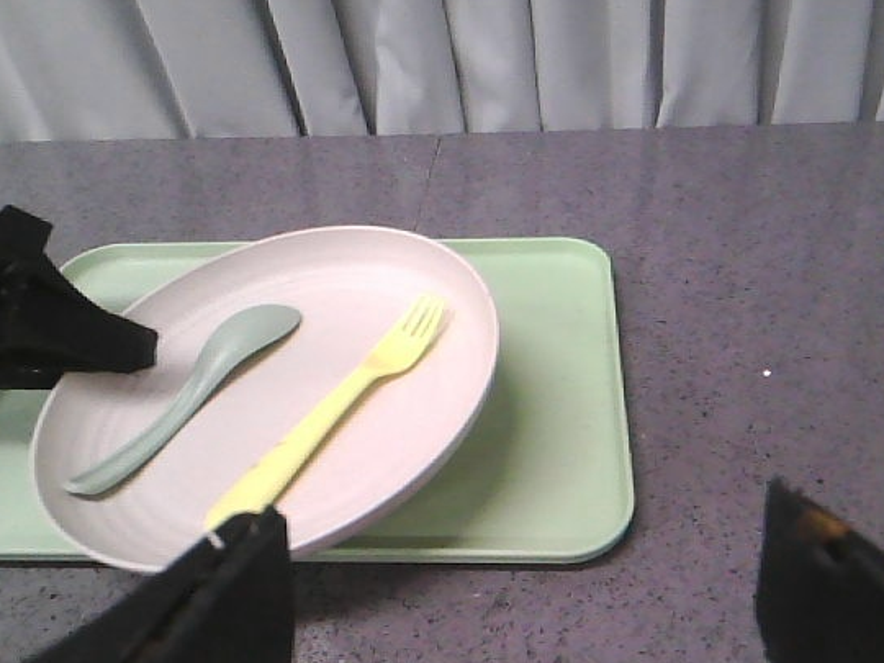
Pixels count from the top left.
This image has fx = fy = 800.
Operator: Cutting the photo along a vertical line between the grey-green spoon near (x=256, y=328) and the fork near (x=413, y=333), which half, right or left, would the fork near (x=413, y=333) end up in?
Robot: right
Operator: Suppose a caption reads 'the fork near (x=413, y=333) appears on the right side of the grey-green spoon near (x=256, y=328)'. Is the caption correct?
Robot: yes
